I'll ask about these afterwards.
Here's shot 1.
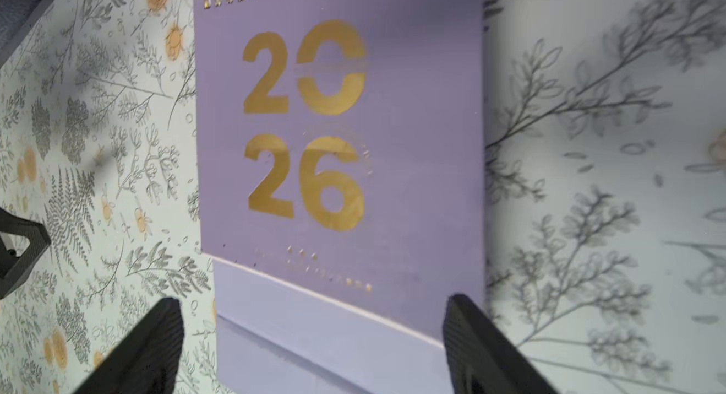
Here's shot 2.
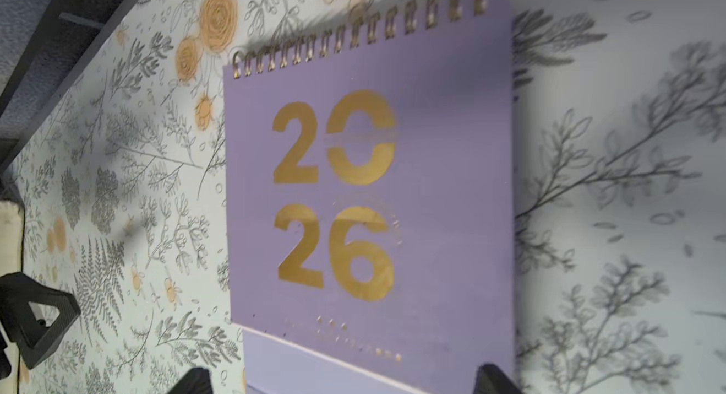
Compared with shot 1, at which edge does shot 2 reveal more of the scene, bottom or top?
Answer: Top
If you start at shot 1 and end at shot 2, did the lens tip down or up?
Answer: Up
